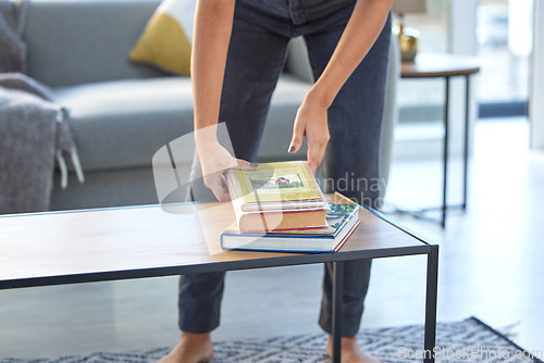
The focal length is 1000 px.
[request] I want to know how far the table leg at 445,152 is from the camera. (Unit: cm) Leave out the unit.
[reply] 383.5
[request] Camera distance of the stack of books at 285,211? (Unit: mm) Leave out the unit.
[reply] 2110
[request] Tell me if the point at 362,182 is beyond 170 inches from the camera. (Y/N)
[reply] N
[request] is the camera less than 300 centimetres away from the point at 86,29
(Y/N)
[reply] N
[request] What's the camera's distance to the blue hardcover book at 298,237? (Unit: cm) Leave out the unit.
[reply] 210.1
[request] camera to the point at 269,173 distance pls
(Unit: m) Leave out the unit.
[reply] 2.242
